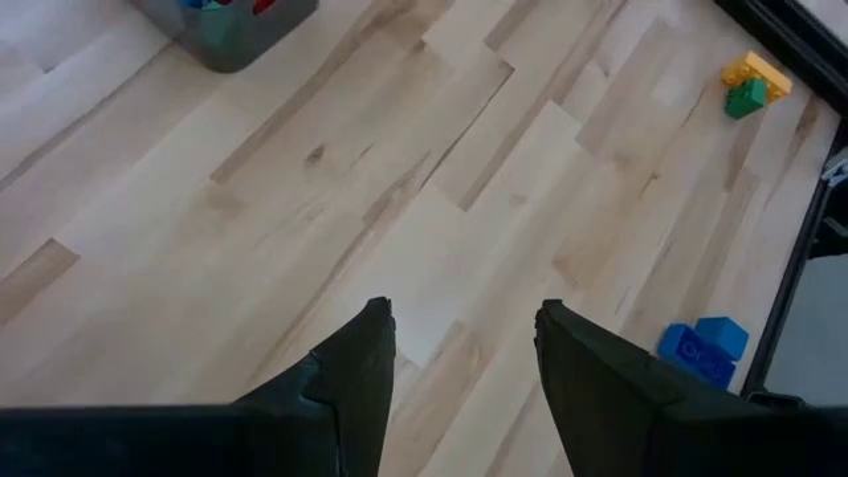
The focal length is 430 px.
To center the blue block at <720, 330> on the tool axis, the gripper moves 25.4 cm right and 15.1 cm down.
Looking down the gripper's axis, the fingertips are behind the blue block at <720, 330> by 24.0 cm.
